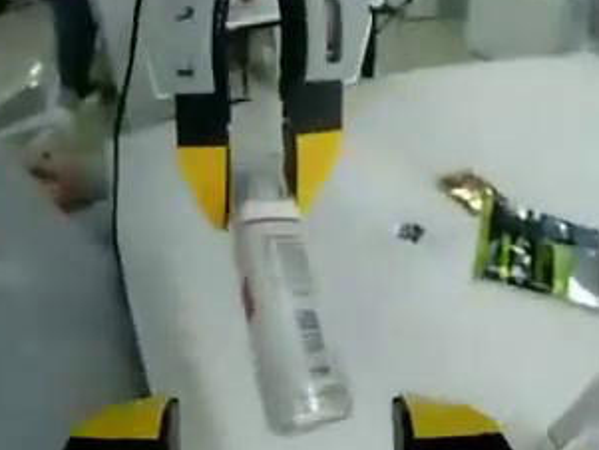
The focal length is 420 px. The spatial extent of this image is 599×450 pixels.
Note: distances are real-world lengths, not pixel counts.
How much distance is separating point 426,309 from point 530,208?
0.635 feet

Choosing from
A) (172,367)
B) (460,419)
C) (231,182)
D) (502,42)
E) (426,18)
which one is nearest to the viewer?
(460,419)

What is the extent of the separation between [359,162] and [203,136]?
0.328 meters

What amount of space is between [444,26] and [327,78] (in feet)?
11.818

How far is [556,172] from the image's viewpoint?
461 millimetres

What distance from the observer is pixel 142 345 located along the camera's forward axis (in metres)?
0.297

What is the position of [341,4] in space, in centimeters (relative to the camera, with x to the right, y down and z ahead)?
(1.7, -8.5, 14.7)

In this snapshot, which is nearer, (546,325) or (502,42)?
(546,325)

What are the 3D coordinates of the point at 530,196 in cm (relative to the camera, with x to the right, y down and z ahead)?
(26.1, -3.1, 42.6)

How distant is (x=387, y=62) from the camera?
2.513 m

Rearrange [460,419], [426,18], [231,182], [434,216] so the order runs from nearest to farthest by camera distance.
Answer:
[460,419], [231,182], [434,216], [426,18]

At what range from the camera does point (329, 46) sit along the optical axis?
0.157 meters

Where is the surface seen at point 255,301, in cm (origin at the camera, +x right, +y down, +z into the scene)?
(-1.6, 2.8, 15.4)

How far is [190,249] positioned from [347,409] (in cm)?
26.4

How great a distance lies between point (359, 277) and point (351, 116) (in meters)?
0.280

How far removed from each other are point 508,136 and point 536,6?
2.210 meters

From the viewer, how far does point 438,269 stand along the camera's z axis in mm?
351

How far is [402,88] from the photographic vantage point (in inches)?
24.42

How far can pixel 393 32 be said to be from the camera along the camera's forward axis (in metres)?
2.985

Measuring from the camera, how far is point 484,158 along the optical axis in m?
0.479

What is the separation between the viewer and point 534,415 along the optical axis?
245mm

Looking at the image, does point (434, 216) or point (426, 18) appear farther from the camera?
point (426, 18)
